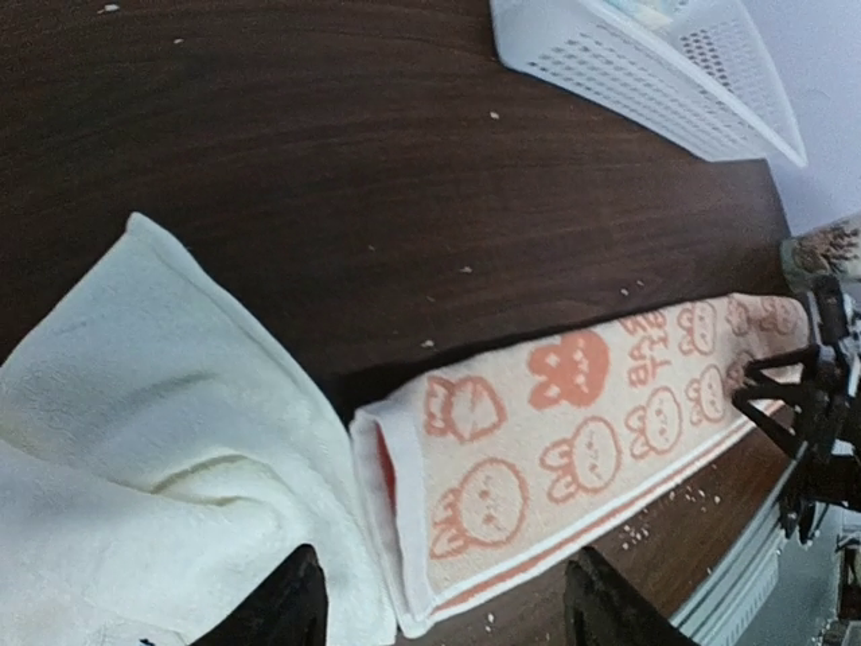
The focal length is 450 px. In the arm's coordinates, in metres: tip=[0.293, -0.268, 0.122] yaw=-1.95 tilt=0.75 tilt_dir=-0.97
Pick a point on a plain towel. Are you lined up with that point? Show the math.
Plain towel: pixel (148, 444)
Going straight down, the gripper lands at: (334, 493)
Error right in the picture ~ -0.080 m
Error up in the picture ~ 0.020 m
Picture right, in the arm's axes = (cos(yaw), sin(yaw)) = (cos(-1.95), sin(-1.95)) = (-0.370, -0.929)
Picture up, in the arm's axes = (-sin(yaw), cos(yaw)) = (0.929, -0.370)
Move = error right * picture right + error up * picture up = -0.080 * (-0.370, -0.929) + 0.020 * (0.929, -0.370) = (0.048, 0.067) m
Target = tip + move = (0.293, -0.268) + (0.048, 0.067) = (0.341, -0.201) m
Distance to move = sqrt(0.048**2 + 0.067**2) = 0.082 m
Lined up (within 0.02 m)? 0.082 >= 0.02, so no
